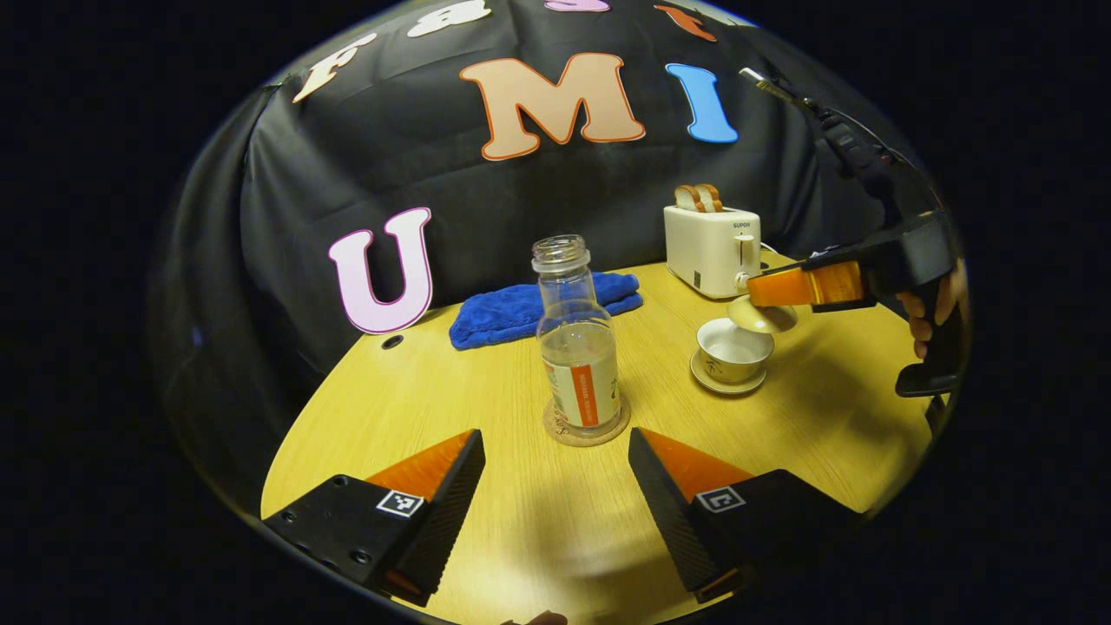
Q1. The bottle width?
A1. 5.2 cm.

Q2. Between the coaster @ [557, 428] and the blue cloth, which is at greater depth?
A2. The blue cloth.

Q3. Which one is closer to the lens, the toaster or the bottle, in this image?
A3. The bottle.

